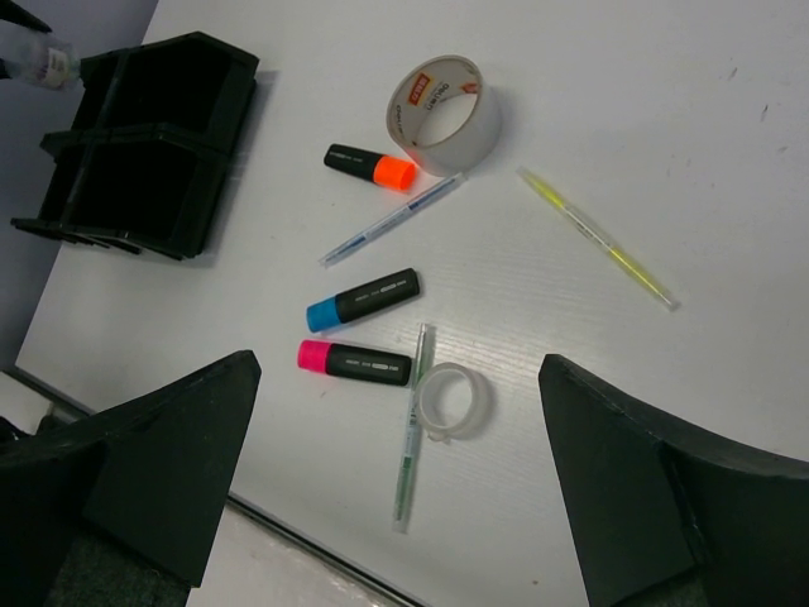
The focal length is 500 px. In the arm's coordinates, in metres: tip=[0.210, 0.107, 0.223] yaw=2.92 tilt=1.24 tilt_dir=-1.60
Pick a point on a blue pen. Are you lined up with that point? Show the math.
Blue pen: at (443, 189)
Going straight down, the gripper lands at: (567, 416)
Error right in the picture ≈ -0.085 m
Error up in the picture ≈ 0.190 m
Picture right, in the arm's axes = (cos(yaw), sin(yaw)) = (cos(2.92), sin(2.92)) = (-0.976, 0.220)
Picture up, in the arm's axes = (-sin(yaw), cos(yaw)) = (-0.220, -0.976)
Move = error right × picture right + error up × picture up = -0.085 × (-0.976, 0.220) + 0.190 × (-0.220, -0.976) = (0.041, -0.204) m
Target = tip + move = (0.210, 0.107) + (0.041, -0.204) = (0.251, -0.097) m
Distance to move = √(0.041² + (-0.204)²) = 0.208 m
Lined up (within 0.02 m)? 0.208 ≥ 0.02, so no
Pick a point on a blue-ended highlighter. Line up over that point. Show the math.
Blue-ended highlighter: at (363, 300)
Going straight down, the gripper lands at: (567, 416)
Error right in the picture ≈ -0.152 m
Error up in the picture ≈ 0.098 m
Picture right, in the arm's axes = (cos(yaw), sin(yaw)) = (cos(2.92), sin(2.92)) = (-0.976, 0.220)
Picture up, in the arm's axes = (-sin(yaw), cos(yaw)) = (-0.220, -0.976)
Move = error right × picture right + error up × picture up = -0.152 × (-0.976, 0.220) + 0.098 × (-0.220, -0.976) = (0.127, -0.129) m
Target = tip + move = (0.210, 0.107) + (0.127, -0.129) = (0.337, -0.022) m
Distance to move = √(0.127² + (-0.129)²) = 0.181 m
Lined up before moving (within 0.02 m)? 0.181 ≥ 0.02, so no
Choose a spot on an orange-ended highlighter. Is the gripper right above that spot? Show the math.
Orange-ended highlighter: at (388, 171)
Going straight down, the gripper lands at: (567, 416)
Error right in the picture ≈ -0.129 m
Error up in the picture ≈ 0.212 m
Picture right, in the arm's axes = (cos(yaw), sin(yaw)) = (cos(2.92), sin(2.92)) = (-0.976, 0.220)
Picture up, in the arm's axes = (-sin(yaw), cos(yaw)) = (-0.220, -0.976)
Move = error right × picture right + error up × picture up = -0.129 × (-0.976, 0.220) + 0.212 × (-0.220, -0.976) = (0.079, -0.235) m
Target = tip + move = (0.210, 0.107) + (0.079, -0.235) = (0.289, -0.128) m
Distance to move = √(0.079² + (-0.235)²) = 0.248 m
Lined up (within 0.02 m)? 0.248 ≥ 0.02, so no
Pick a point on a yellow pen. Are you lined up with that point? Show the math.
Yellow pen: at (583, 221)
Going straight down, the gripper lands at: (567, 416)
Error right in the picture ≈ 0.024 m
Error up in the picture ≈ 0.133 m
Picture right, in the arm's axes = (cos(yaw), sin(yaw)) = (cos(2.92), sin(2.92)) = (-0.976, 0.220)
Picture up, in the arm's axes = (-sin(yaw), cos(yaw)) = (-0.220, -0.976)
Move = error right × picture right + error up × picture up = 0.024 × (-0.976, 0.220) + 0.133 × (-0.220, -0.976) = (-0.053, -0.125) m
Target = tip + move = (0.210, 0.107) + (-0.053, -0.125) = (0.157, -0.018) m
Distance to move = √((-0.053)² + (-0.125)²) = 0.136 m
Lined up (within 0.02 m)? 0.136 ≥ 0.02, so no
